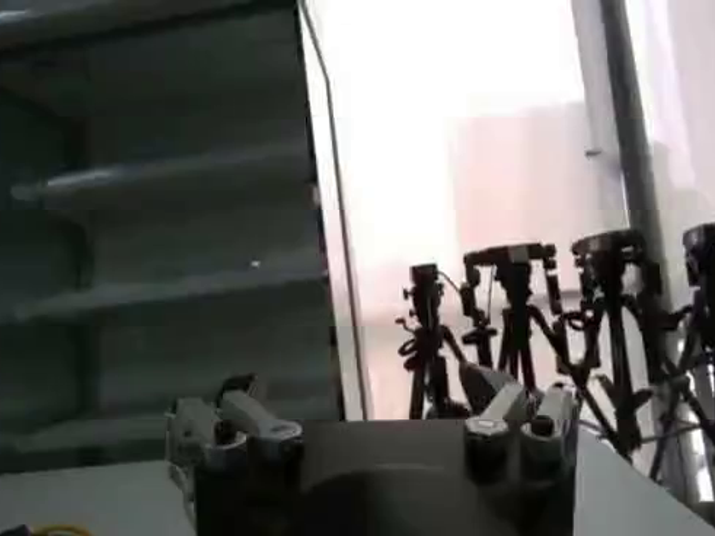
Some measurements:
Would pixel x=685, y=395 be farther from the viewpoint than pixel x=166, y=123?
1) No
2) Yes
1

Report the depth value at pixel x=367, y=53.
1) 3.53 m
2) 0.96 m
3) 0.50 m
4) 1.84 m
4

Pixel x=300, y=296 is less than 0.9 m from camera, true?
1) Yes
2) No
2

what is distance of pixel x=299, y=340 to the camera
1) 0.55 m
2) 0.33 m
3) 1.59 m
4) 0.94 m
3

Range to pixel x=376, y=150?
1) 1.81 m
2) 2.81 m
1

